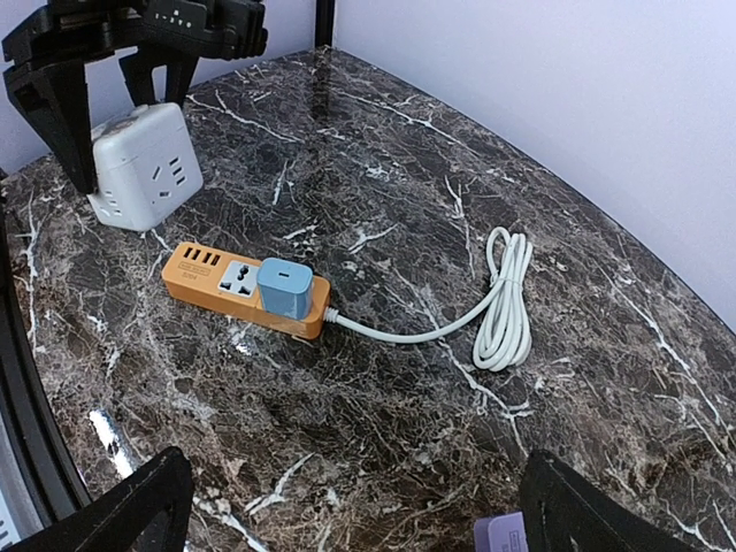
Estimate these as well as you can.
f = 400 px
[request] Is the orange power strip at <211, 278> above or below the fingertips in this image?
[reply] above
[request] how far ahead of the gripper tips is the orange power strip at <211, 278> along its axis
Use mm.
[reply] 247 mm
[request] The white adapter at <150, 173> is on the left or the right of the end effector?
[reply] left
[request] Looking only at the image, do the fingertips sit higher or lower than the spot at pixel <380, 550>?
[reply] higher
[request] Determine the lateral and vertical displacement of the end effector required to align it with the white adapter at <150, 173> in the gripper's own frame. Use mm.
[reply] left 111 mm / up 57 mm
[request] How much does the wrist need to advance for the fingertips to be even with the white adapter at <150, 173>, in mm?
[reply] 129 mm
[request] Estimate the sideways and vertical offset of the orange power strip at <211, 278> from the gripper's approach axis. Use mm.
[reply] left 135 mm / down 62 mm
